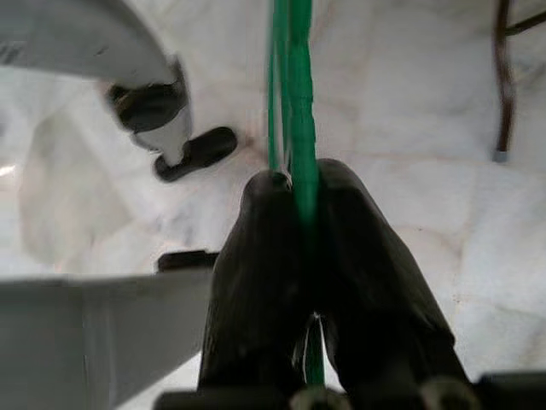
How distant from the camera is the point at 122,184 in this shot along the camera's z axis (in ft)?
2.512

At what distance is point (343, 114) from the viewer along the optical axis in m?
0.730

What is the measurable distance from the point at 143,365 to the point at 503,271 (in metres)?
0.657

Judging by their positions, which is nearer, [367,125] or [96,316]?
[96,316]

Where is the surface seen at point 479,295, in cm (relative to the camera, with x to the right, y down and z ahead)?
(38.0, 17.2, 63.6)

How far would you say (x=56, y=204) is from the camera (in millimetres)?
787

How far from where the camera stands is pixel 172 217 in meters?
0.748

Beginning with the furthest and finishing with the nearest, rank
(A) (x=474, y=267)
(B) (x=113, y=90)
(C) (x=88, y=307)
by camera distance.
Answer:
1. (A) (x=474, y=267)
2. (B) (x=113, y=90)
3. (C) (x=88, y=307)

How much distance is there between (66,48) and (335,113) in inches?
21.93

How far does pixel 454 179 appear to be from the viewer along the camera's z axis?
676 mm

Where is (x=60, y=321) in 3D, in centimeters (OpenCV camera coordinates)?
(-10.6, 6.0, 17.2)

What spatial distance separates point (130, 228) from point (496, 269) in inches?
29.09

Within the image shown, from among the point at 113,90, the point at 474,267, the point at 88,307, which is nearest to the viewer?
the point at 88,307

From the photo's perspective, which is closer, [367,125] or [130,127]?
[130,127]

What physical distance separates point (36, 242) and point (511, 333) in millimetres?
994

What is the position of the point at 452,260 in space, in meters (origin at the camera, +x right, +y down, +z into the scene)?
(0.340, 0.110, 0.655)

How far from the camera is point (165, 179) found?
2.408ft

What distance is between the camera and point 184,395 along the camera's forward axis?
0.064 metres

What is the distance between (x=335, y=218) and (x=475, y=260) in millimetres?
696

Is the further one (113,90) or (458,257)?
(458,257)

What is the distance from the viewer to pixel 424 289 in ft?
0.241

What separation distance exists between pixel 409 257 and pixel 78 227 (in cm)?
84.8

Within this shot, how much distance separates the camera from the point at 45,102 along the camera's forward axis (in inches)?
32.80
